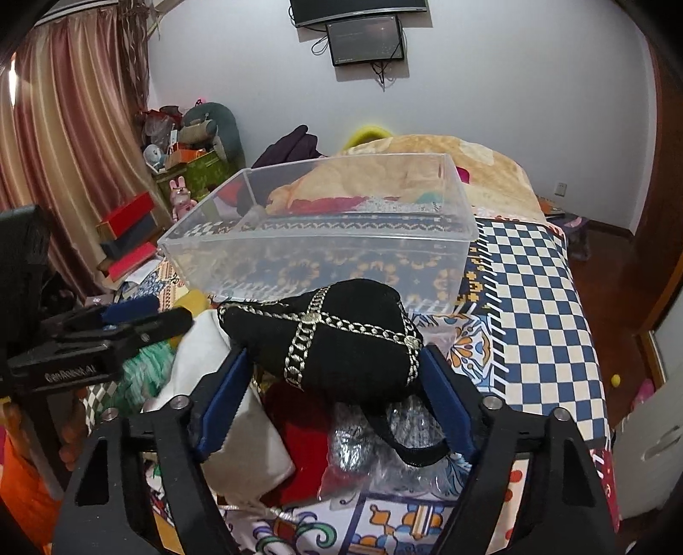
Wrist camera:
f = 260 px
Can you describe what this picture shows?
A gripper holds a black item with silver chain-like trim above a cluttered patterned surface, with a clear plastic container behind it in a room with striped curtains and a screen on the wall.
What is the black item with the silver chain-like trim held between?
The gripper's two jaws.
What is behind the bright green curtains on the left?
The curtains are striped pink and tan, not bright green.
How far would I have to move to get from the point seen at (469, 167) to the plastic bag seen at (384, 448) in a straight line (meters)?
0.771
